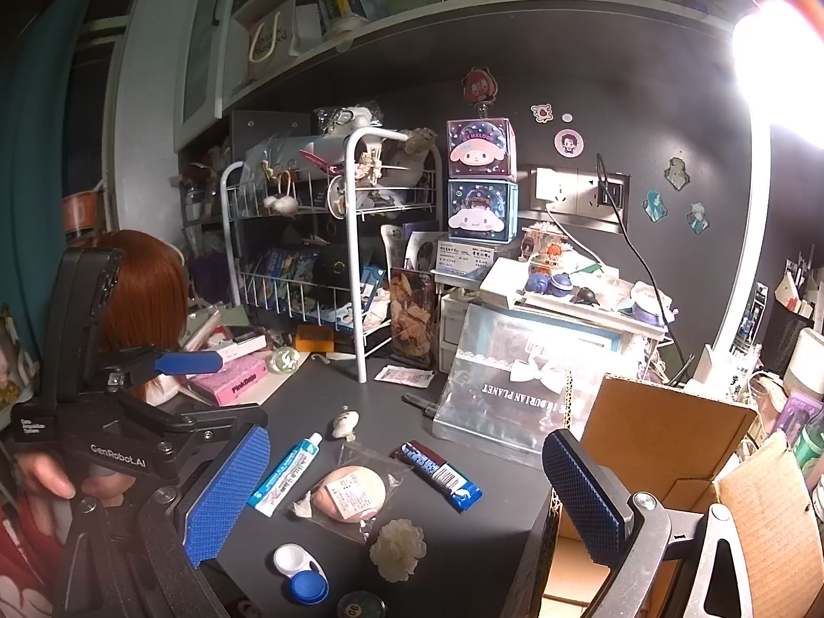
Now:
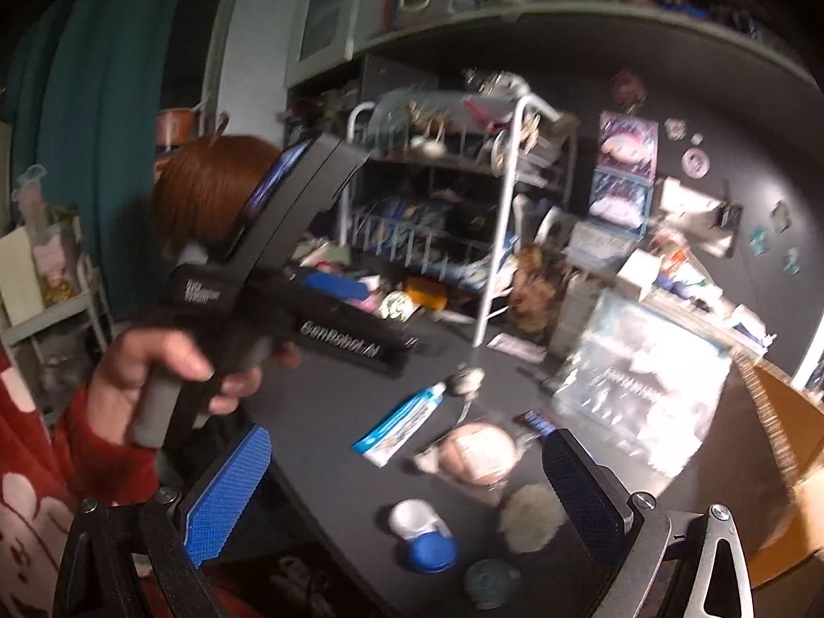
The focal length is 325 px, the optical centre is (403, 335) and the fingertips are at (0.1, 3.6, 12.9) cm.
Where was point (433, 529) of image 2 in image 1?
[308, 568]
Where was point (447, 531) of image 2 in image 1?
[320, 569]
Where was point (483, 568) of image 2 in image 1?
[353, 599]
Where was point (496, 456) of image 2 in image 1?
[364, 495]
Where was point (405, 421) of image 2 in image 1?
[287, 473]
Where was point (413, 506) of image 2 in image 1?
[290, 549]
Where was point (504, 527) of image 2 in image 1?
[375, 560]
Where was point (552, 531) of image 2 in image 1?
[414, 563]
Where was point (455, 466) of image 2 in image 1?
[328, 509]
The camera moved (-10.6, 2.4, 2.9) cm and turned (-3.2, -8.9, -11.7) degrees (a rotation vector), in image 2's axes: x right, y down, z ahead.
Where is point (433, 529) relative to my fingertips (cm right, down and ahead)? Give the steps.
Match in image 1: (308, 568)
Lens distortion: too large to triangulate
Depth by eye ≈ 21.2 cm
Right of the camera ≈ 2.3 cm
Down from the camera ≈ 14.6 cm
Offset = (right, down, depth) - fingertips = (2.3, 14.6, 21.2) - (0.1, 3.6, 12.9) = (2.2, 11.0, 8.3) cm
Would the fingertips close on that exact spot? no
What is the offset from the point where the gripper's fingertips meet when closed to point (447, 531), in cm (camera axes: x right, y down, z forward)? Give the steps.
Match in image 1: (320, 569)
Lens distortion: too large to triangulate
Depth by eye ≈ 21.1 cm
Right of the camera ≈ 3.3 cm
Down from the camera ≈ 14.8 cm
Offset = (right, down, depth) - fingertips = (3.3, 14.8, 21.1) - (0.1, 3.6, 12.9) = (3.2, 11.2, 8.2) cm
Would the fingertips close on that exact spot? no
